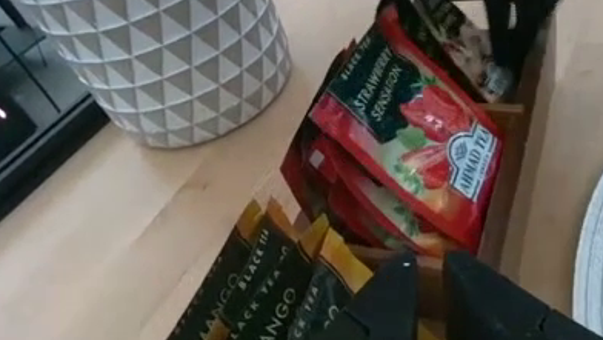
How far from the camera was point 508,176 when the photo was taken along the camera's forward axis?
0.568ft

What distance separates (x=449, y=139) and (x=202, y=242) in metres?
0.149

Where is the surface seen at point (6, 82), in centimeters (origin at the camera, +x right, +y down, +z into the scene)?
(-127.7, -38.5, 239.9)

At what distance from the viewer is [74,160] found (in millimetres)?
365

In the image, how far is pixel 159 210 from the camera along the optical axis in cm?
29.7

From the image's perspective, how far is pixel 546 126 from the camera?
23.7 cm

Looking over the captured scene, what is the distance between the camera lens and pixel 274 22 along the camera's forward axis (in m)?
0.327

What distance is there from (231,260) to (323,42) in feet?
0.848

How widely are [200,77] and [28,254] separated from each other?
0.141 meters

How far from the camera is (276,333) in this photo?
13.4 centimetres

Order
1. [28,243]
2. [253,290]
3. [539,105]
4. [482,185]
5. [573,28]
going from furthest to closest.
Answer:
[28,243]
[573,28]
[539,105]
[482,185]
[253,290]

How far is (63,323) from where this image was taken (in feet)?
0.854

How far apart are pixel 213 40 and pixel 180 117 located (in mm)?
52

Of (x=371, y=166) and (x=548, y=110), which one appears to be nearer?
(x=371, y=166)

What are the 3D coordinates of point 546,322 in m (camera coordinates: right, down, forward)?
(0.034, 0.021, 0.065)

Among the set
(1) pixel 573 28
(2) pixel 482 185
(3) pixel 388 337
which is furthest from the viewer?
(1) pixel 573 28

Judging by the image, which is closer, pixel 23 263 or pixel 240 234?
pixel 240 234

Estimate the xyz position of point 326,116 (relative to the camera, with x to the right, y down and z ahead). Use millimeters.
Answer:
(8, -17, 156)

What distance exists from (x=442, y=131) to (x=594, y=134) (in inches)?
4.23

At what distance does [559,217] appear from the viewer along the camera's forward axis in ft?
0.659

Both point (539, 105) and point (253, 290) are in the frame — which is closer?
point (253, 290)

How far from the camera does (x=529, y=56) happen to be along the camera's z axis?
207 millimetres

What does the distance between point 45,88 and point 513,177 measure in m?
2.452
